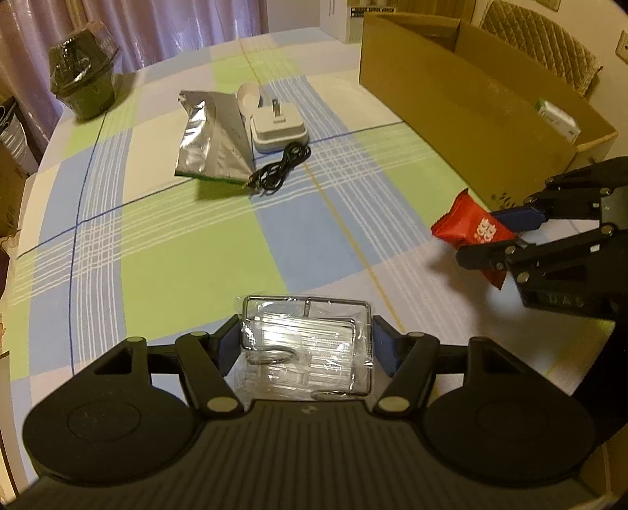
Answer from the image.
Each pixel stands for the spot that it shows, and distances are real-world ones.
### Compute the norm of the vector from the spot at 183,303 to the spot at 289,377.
135 millimetres

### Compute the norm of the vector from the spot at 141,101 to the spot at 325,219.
411 millimetres

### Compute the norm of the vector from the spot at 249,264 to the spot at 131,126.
329 millimetres

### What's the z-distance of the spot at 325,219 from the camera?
273 millimetres

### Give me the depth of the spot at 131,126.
367 millimetres

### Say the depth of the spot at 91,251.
254 millimetres

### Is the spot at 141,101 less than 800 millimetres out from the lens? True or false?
true

